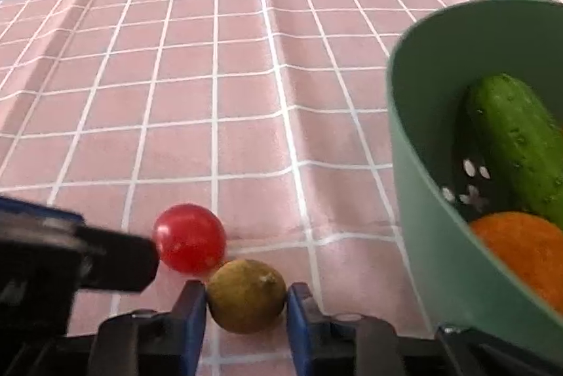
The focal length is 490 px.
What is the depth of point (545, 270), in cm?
11.5
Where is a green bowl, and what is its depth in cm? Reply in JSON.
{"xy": [413, 155], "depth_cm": 11.0}
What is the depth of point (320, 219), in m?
0.20
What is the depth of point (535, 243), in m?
0.12
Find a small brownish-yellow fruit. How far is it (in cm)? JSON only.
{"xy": [246, 294], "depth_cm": 13.2}
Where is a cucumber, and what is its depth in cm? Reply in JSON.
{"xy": [551, 195], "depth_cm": 14.4}
